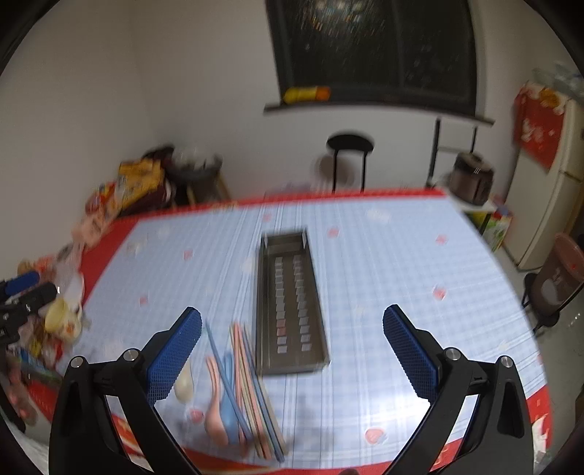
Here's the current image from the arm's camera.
Straight-line distance, the perforated metal tray at (288, 303) to point (165, 108): 1379 mm.
Straight-line distance, point (395, 109) to point (169, 241): 1306 mm.
Straight-line distance, point (149, 207) to point (104, 286): 483 mm.
Straight-line distance, point (347, 169) to point (288, 68): 720 mm.
